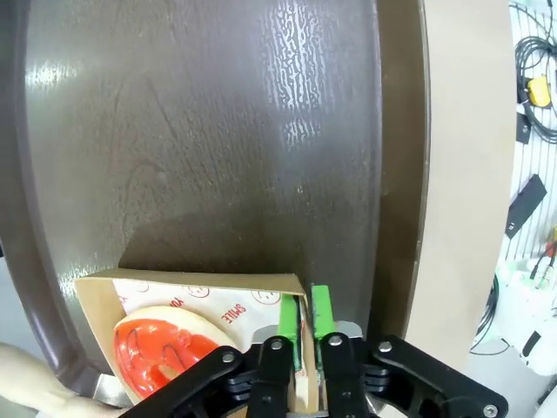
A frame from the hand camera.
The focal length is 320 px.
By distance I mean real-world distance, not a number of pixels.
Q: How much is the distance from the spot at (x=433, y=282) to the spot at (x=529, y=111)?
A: About 0.41 m apart.
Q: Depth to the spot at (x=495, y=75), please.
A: 0.35 m, roughly.
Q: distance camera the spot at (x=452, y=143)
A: 0.38 m, roughly.
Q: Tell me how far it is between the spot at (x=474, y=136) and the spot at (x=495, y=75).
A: About 0.10 m, straight-line.
